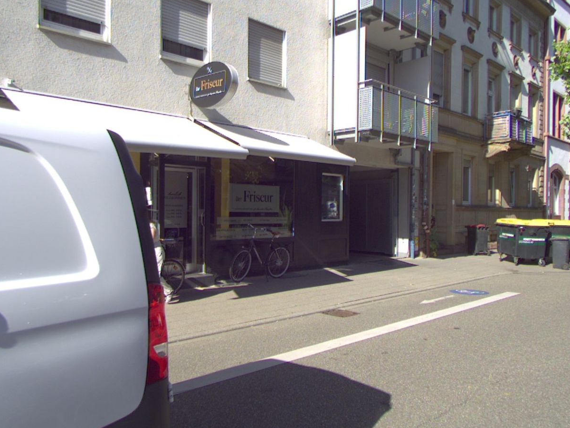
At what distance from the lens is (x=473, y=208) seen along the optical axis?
18.6 meters

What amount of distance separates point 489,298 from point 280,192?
17.4 feet

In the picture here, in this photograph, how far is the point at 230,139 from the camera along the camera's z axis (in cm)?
789

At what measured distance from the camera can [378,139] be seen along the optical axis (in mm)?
12820

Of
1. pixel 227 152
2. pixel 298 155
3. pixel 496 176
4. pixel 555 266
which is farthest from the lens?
pixel 496 176

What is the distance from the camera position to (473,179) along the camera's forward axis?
19046 mm

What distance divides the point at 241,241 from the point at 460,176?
1077 centimetres

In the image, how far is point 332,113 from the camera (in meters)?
12.1

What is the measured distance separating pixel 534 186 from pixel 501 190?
177 inches

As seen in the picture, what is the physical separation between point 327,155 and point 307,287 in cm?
259

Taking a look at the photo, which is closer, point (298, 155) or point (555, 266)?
point (298, 155)

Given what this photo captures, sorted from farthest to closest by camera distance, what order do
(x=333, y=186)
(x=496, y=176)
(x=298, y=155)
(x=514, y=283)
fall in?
(x=496, y=176) > (x=333, y=186) > (x=514, y=283) > (x=298, y=155)

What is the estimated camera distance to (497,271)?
43.3 ft

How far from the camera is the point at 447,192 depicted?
17591 mm

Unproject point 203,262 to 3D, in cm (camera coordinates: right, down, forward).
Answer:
(-170, 98, 969)

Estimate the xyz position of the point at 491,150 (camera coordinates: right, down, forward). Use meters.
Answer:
(7.87, -2.35, 19.15)

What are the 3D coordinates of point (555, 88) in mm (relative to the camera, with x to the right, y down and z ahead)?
(13366, -6031, 25267)

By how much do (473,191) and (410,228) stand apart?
501cm

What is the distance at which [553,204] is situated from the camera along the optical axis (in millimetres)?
25367

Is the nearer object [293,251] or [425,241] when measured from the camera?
[293,251]

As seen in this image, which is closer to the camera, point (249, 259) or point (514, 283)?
point (249, 259)

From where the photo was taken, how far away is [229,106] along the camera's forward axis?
9879 mm

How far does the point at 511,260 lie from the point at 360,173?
5304mm
